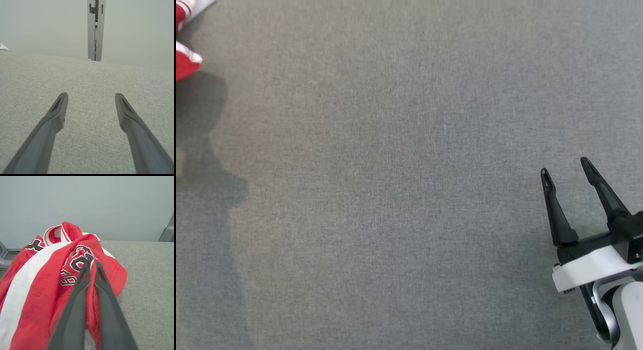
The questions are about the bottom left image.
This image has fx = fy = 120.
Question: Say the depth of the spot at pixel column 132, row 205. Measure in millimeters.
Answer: About 473 mm.

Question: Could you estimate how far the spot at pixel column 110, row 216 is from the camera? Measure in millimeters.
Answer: About 526 mm.

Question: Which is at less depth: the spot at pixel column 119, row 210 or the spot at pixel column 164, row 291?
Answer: The spot at pixel column 164, row 291.

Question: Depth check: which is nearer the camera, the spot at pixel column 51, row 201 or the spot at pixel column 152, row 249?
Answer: The spot at pixel column 152, row 249.

